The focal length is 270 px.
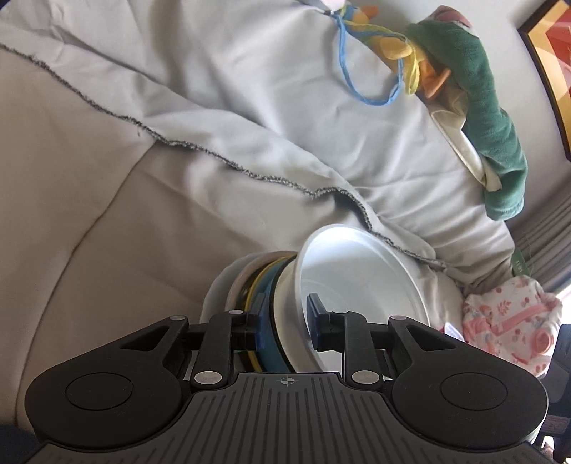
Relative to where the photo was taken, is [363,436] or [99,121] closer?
[363,436]

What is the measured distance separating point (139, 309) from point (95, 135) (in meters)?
0.244

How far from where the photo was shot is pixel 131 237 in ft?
0.821

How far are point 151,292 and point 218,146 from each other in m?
0.267

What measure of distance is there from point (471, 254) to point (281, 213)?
727 millimetres

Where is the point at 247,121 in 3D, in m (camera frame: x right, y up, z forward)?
(-0.068, 0.199, 0.432)

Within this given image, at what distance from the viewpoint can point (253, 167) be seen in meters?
0.427

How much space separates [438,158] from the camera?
53.7cm

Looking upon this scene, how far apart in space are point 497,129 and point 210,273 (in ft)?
2.056

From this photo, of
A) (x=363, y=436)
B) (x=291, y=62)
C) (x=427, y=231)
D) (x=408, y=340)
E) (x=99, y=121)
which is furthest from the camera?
(x=427, y=231)

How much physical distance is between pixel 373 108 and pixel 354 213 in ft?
0.722

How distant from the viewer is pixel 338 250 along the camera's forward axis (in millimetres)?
197

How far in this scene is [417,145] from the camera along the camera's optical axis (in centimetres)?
51.6

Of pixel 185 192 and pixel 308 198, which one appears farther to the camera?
pixel 308 198

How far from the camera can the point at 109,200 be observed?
0.848 feet

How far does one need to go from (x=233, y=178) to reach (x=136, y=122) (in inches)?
7.00

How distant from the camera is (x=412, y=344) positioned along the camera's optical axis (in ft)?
0.238

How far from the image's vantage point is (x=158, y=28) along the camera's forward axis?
0.332m

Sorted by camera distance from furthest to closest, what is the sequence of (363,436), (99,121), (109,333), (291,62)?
(291,62)
(99,121)
(109,333)
(363,436)

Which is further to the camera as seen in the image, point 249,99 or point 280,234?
point 249,99

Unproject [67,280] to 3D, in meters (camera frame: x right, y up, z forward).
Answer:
(-0.204, -0.042, 0.184)

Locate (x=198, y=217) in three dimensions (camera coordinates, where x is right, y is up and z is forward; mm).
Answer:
(-105, 21, 304)

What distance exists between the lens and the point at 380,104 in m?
0.449
